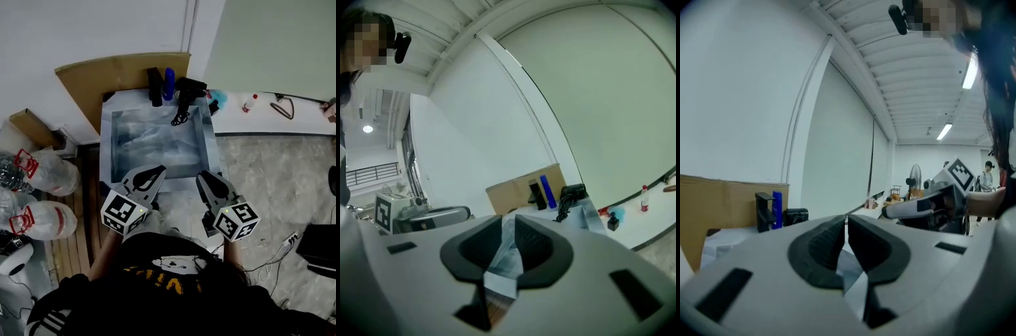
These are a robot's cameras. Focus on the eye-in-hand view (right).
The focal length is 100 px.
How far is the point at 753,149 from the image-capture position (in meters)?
0.348

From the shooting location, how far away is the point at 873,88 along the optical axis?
4.977 ft

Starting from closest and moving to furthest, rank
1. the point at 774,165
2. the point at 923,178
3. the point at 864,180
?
the point at 774,165 → the point at 864,180 → the point at 923,178

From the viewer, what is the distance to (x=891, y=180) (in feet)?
11.776

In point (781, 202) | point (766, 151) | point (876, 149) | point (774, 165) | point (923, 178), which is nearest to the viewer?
point (781, 202)

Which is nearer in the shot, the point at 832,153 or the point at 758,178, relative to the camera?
the point at 758,178

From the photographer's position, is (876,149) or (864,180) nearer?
(864,180)

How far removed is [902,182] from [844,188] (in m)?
3.542

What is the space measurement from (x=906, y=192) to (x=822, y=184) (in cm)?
405.8

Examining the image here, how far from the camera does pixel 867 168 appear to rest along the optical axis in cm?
202.8

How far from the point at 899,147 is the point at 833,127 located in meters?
4.035

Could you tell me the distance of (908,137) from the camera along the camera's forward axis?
377.9 cm

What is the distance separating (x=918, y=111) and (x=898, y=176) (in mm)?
2667

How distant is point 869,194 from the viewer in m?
2.222

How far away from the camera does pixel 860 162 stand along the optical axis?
5.652 feet

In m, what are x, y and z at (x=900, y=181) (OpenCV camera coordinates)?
(2.249, 0.583, 3.992)

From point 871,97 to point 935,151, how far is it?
12.644 feet

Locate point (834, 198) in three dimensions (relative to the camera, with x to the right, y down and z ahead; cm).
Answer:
(-16.4, 38.3, 117.6)

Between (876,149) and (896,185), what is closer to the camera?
(876,149)

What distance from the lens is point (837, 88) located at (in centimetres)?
110.0

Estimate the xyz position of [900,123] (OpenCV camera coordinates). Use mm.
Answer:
(1735, -1487, 2915)

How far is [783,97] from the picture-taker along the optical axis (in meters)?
0.441

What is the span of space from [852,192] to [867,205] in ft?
2.443
